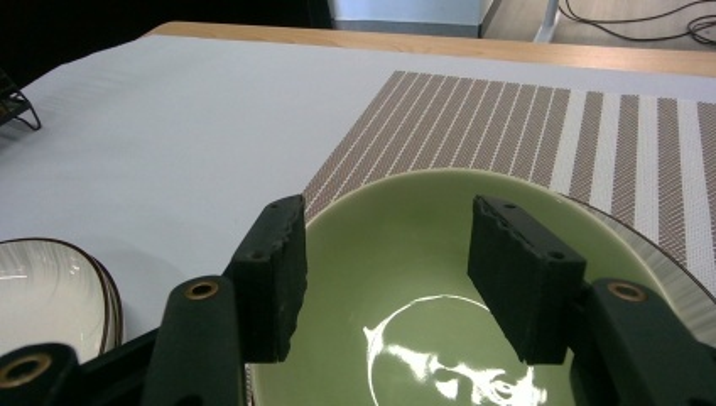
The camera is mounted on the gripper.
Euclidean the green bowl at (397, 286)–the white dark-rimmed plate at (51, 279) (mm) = 201
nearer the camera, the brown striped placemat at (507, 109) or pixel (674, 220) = pixel (674, 220)
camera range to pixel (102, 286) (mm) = 181
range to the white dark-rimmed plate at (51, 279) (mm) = 212
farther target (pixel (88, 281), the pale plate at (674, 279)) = pixel (88, 281)
